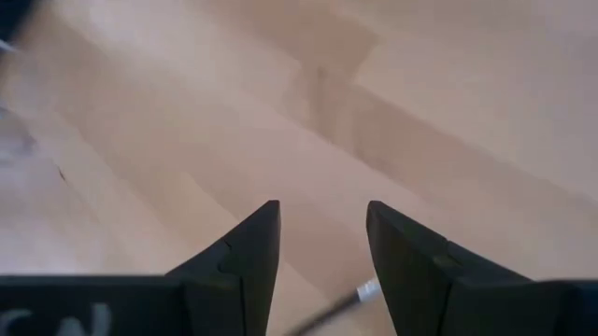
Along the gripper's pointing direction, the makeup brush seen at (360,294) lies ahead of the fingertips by 2.4 inches.
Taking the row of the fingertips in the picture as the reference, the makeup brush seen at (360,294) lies below it.
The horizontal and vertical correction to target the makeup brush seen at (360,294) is 1.2 inches right and 3.7 inches down.
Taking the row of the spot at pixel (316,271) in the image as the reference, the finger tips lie above it.
